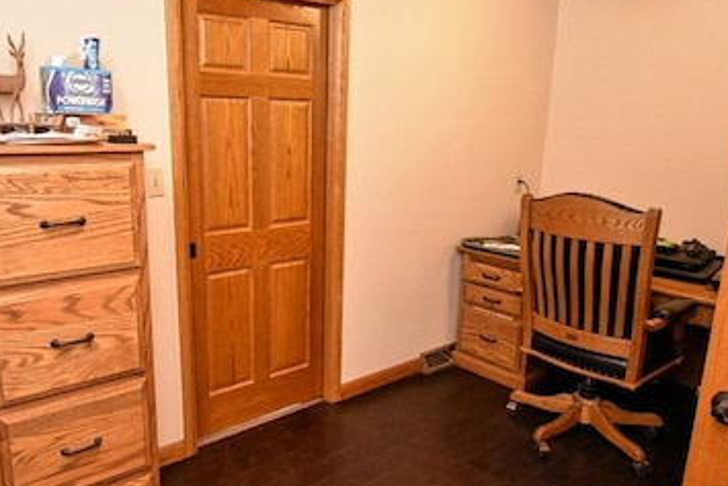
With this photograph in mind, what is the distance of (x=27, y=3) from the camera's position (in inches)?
69.3

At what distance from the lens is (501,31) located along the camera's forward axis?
349 centimetres

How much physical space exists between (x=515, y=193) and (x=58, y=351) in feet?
10.0

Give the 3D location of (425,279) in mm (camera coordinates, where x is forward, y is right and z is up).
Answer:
(3394, 332, -215)

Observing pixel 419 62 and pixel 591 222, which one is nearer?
pixel 591 222

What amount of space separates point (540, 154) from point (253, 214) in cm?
219

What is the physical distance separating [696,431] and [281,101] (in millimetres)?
1970

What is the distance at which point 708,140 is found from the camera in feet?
10.9

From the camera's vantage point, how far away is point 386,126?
2.99 meters

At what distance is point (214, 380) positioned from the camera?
102 inches

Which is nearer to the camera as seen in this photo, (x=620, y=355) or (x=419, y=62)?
(x=620, y=355)

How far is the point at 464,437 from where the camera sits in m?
2.77

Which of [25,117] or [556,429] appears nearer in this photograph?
[25,117]

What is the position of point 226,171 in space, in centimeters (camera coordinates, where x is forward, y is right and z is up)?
(246, -60, 30)

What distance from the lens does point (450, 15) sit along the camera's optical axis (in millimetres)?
3174

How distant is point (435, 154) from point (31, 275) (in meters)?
2.33

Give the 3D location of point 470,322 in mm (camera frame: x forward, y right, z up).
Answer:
(3482, 598, -470)

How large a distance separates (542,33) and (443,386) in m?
2.20

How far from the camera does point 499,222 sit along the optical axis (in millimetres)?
3822

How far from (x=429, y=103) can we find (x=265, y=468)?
2.01m

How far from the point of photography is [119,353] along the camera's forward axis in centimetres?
159

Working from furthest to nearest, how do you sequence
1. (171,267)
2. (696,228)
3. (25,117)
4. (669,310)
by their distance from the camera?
(696,228)
(669,310)
(171,267)
(25,117)

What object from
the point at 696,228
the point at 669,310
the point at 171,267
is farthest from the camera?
the point at 696,228
